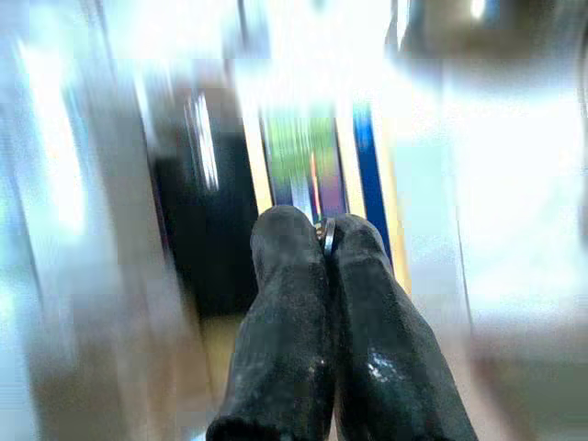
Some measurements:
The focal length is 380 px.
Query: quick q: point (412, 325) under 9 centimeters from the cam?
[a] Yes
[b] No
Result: a
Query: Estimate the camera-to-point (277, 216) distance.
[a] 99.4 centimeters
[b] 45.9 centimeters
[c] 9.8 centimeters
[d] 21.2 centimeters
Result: c
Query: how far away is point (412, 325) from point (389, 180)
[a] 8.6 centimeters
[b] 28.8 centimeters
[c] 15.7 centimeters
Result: b
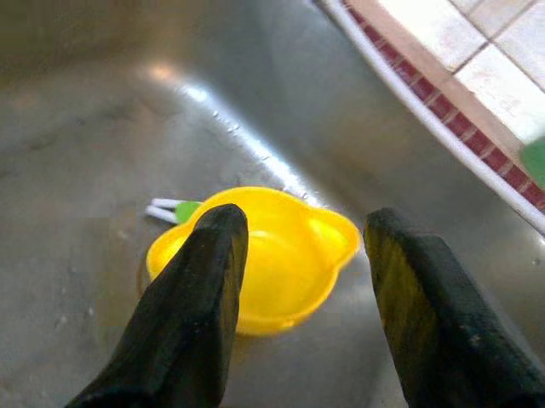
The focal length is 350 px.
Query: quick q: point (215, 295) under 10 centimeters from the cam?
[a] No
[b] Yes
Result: b
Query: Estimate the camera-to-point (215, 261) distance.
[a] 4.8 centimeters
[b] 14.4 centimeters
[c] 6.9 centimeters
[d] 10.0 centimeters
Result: c
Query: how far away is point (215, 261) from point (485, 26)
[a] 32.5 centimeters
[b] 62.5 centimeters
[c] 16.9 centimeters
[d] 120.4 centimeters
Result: a
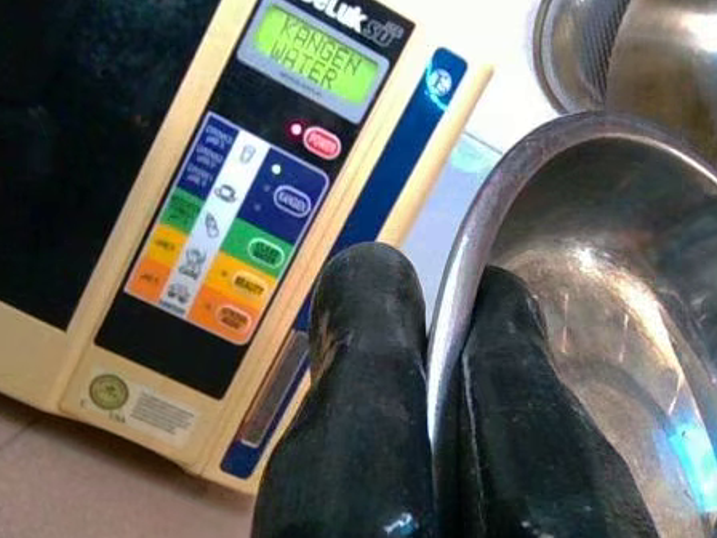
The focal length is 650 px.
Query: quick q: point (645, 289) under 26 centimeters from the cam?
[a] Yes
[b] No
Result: a
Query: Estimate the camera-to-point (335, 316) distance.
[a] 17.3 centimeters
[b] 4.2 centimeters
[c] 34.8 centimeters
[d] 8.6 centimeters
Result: d
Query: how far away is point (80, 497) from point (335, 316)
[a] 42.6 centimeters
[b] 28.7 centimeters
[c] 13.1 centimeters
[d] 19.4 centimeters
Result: b
